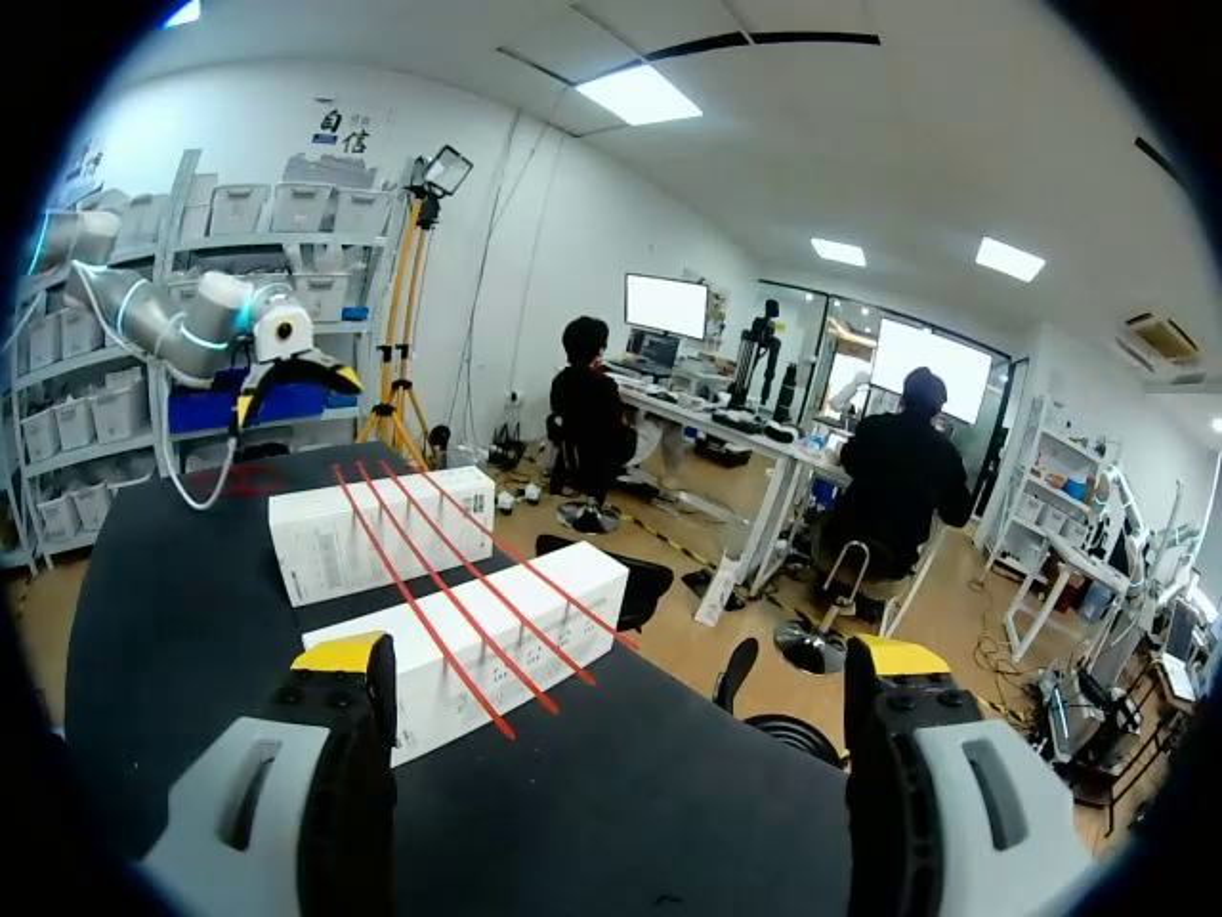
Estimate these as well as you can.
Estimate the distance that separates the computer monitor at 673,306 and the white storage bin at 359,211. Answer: about 189.3 cm
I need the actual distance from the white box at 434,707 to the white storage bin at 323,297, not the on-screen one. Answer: about 184.0 cm
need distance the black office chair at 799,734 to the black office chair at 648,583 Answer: about 62.9 cm
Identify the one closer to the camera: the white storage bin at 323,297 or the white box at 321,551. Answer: the white box
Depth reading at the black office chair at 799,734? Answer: about 83.5 cm
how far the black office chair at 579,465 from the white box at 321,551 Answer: about 164.6 cm
